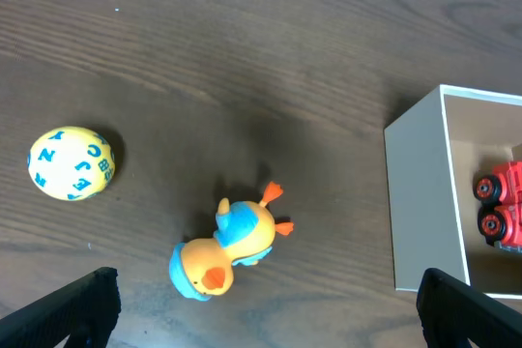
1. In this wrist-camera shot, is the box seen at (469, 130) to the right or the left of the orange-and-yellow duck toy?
Right.
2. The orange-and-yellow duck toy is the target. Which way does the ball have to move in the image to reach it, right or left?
Right.
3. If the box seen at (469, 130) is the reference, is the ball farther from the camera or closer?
Closer.
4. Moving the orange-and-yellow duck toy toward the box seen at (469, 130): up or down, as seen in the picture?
Up.
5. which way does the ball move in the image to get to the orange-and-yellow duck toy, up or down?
Down.
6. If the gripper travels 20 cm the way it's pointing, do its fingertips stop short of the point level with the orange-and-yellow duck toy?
No.
